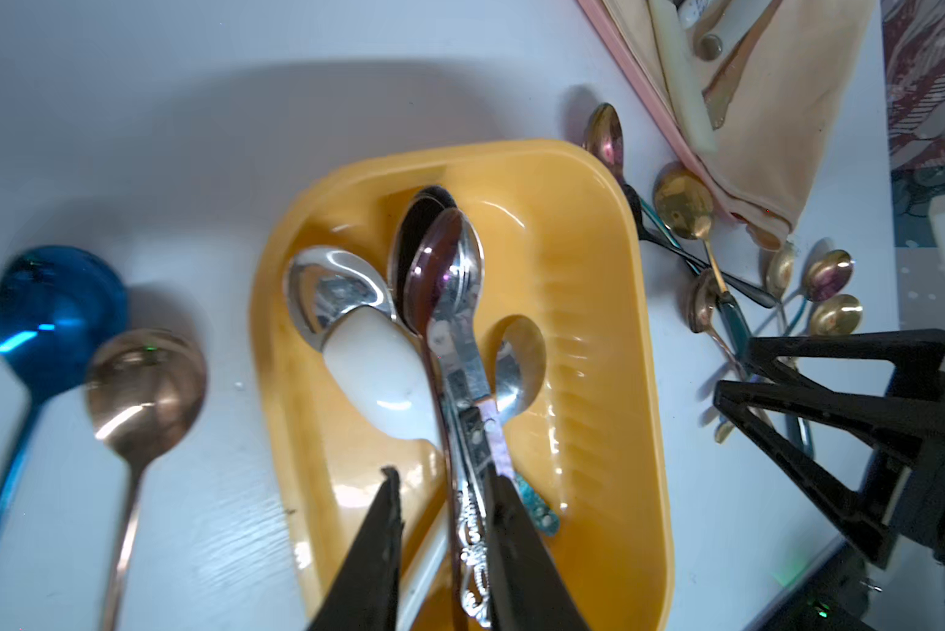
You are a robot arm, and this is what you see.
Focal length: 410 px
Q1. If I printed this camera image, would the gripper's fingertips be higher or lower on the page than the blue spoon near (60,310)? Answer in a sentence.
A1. The gripper's fingertips are lower in the camera image.

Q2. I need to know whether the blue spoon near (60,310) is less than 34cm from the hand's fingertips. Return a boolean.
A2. True

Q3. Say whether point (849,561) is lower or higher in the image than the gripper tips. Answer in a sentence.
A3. Point (849,561) is lower in the image.

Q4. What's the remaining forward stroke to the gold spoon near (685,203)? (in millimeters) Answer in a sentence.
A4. Depth-wise, along the approach, the gold spoon near (685,203) lies in front of the fingers by 209mm.

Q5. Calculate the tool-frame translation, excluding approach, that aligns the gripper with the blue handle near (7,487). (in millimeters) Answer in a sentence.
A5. To line the gripper up with the blue handle near (7,487) in its own frame, it should move 159mm left and 48mm down.

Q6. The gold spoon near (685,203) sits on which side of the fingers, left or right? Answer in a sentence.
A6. Aligning the TCP with the gold spoon near (685,203) requires a shift to the right.

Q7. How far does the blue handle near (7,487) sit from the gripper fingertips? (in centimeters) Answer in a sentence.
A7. The distance from the fingertips to the blue handle near (7,487) is 17.1cm.

